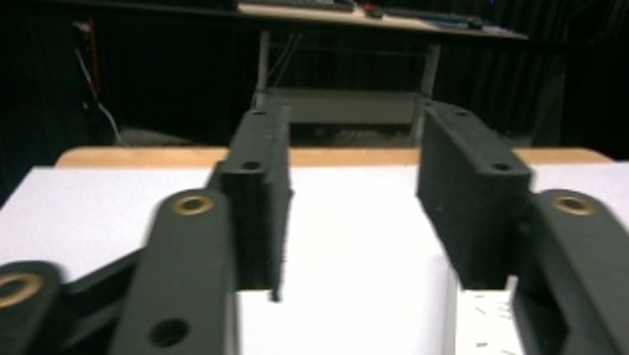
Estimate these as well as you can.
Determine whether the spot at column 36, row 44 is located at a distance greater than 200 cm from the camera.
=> No
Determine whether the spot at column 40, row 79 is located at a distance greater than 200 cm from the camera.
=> No
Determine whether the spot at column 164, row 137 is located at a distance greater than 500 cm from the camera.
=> No
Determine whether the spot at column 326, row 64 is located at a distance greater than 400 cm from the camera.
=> No
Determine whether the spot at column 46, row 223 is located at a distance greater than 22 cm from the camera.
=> Yes
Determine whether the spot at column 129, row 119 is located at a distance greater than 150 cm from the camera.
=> Yes
